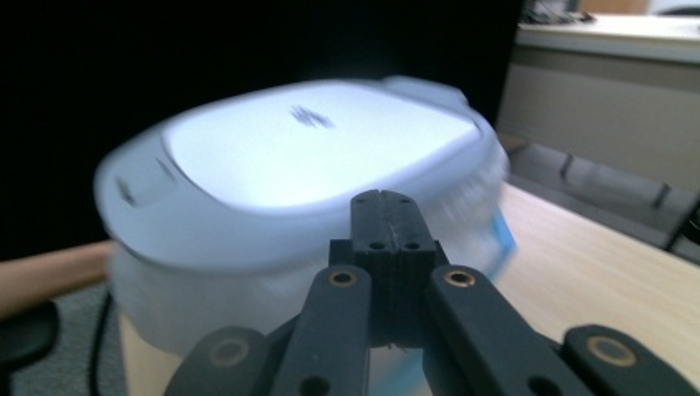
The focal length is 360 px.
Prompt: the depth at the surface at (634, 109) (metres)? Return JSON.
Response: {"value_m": 1.34}

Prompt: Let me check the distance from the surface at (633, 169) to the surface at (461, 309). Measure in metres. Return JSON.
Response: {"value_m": 1.76}

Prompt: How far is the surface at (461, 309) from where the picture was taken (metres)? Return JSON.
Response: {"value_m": 0.06}

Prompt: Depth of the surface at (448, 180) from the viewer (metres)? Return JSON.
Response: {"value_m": 0.16}

